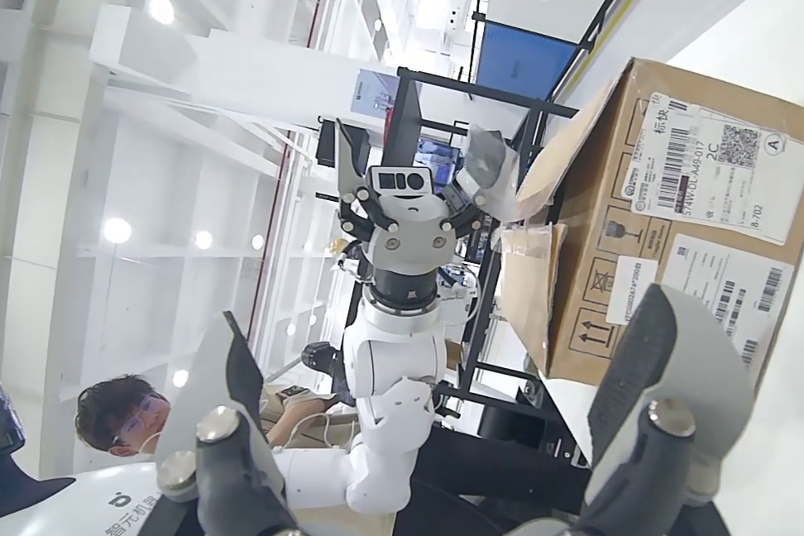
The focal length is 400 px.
The large shipping label near <718, 166> is roughly 0.082 m across.
At its longest, the large shipping label near <718, 166> measures roughly 0.133 m.
distance from the smaller label near <718, 280> to the large shipping label near <718, 166> is roughly 0.085 m
The picture puts the smaller label near <718, 280> at a depth of 0.298 m.
The box is at a depth of 0.301 m.
